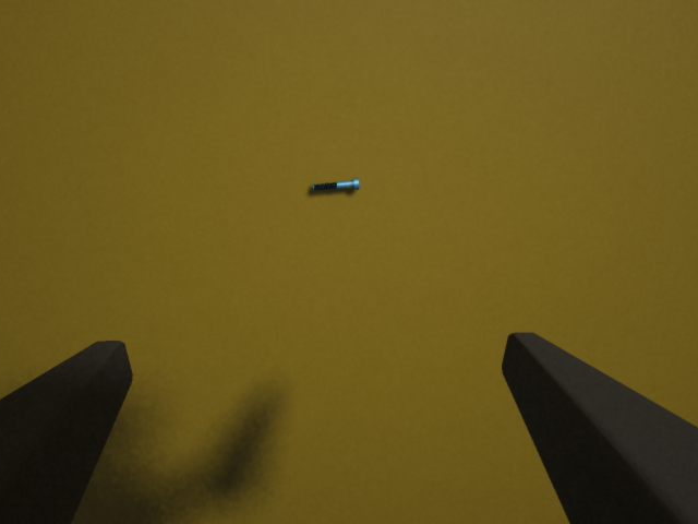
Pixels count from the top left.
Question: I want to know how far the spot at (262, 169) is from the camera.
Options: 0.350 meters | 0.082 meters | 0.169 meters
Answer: 0.169 meters

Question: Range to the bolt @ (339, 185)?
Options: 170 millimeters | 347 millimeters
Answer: 170 millimeters

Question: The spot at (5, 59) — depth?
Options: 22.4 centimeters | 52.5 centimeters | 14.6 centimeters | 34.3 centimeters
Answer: 14.6 centimeters

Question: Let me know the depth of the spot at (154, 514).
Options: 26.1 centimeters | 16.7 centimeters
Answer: 26.1 centimeters

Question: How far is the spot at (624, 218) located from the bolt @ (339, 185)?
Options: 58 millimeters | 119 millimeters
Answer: 119 millimeters

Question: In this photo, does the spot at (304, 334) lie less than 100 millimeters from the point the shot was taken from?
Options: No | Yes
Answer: No

